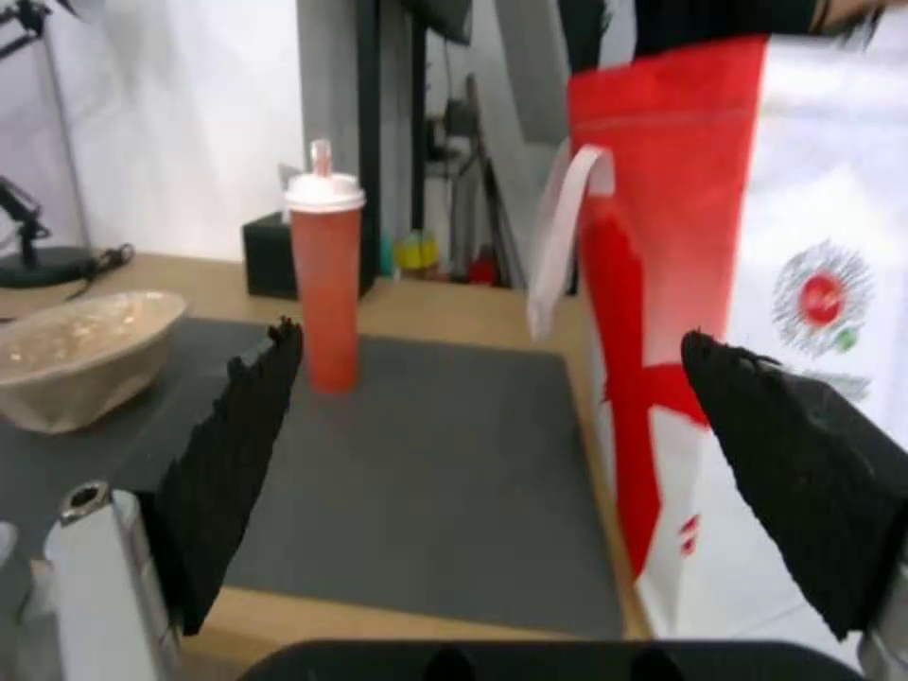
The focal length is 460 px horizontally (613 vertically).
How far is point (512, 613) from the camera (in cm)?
34.3
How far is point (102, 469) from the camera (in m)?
0.44
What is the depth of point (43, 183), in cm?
96.9
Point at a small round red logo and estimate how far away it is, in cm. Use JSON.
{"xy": [824, 291], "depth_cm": 24.8}
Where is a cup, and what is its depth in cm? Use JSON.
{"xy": [326, 200], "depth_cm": 48.0}
